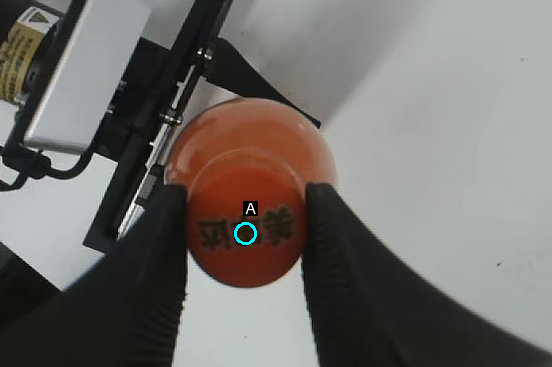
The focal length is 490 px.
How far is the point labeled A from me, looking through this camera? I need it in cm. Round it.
Roughly 11 cm
